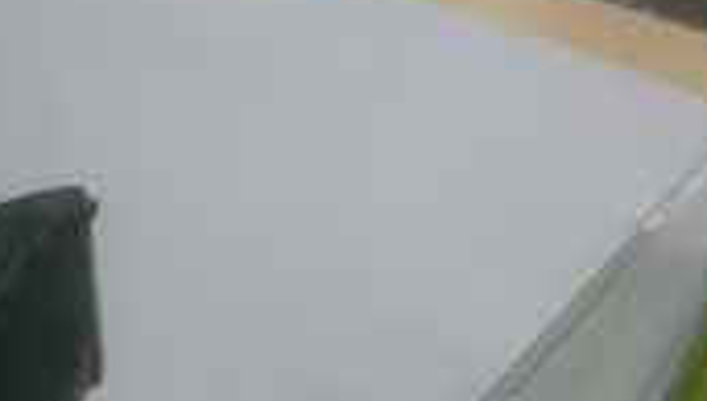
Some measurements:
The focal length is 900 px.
Q1. how far away is the spot at (x=696, y=68) from the camera in this shot
Answer in a sentence.
A1. The z-distance from the camera to the spot at (x=696, y=68) is 45.0 cm.

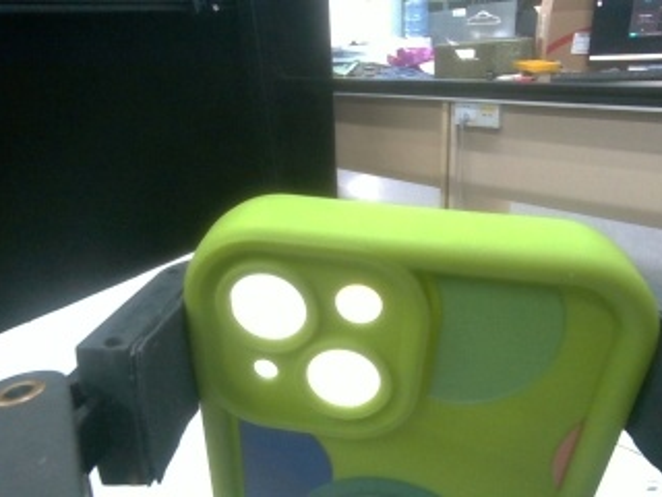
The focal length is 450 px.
Q2. how far away is the spot at (x=317, y=96) from the camera in this shot
Answer in a sentence.
A2. The z-distance from the camera to the spot at (x=317, y=96) is 144.5 cm.

